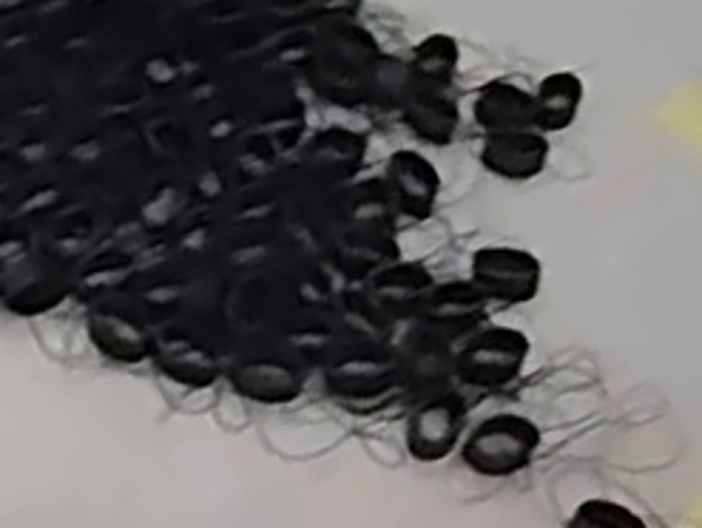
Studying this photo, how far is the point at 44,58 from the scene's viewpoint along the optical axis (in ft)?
1.811

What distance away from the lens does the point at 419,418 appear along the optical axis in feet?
1.634

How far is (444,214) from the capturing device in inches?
21.91

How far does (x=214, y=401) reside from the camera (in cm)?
49.6

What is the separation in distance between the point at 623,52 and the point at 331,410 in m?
0.314

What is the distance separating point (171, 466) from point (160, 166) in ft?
0.318

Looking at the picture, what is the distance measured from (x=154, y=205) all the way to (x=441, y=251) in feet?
0.295

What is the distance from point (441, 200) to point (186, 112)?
8.5 cm

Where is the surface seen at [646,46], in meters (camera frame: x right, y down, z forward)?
(0.124, -0.092, 0.745)

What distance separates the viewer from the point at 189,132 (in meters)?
0.540

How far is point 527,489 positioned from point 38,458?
135mm

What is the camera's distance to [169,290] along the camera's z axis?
504 millimetres

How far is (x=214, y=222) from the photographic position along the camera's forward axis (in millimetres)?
530

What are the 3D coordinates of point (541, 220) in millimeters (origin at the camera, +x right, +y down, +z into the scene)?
(61, -14, 563)

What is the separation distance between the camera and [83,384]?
49.1cm

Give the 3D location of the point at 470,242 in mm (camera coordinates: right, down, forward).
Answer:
(37, -7, 547)

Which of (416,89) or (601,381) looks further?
(416,89)

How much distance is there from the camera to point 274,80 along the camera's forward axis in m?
0.576

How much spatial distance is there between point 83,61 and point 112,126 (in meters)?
0.025

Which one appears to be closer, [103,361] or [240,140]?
[103,361]

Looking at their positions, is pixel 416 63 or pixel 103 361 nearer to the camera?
pixel 103 361
